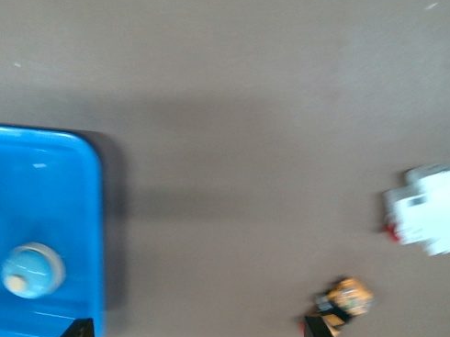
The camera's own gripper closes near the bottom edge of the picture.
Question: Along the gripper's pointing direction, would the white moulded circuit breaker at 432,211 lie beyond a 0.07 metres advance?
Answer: Yes

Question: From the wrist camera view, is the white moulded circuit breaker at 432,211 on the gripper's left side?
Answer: No

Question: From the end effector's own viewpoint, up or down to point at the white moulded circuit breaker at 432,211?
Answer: Up

